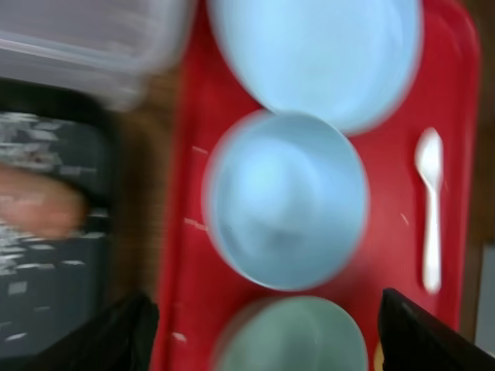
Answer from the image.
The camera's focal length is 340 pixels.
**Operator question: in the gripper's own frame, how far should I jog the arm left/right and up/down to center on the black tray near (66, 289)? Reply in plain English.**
You'd move 127 millimeters to the left and 79 millimeters down.

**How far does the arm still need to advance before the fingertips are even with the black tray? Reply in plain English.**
Around 89 millimeters to go.

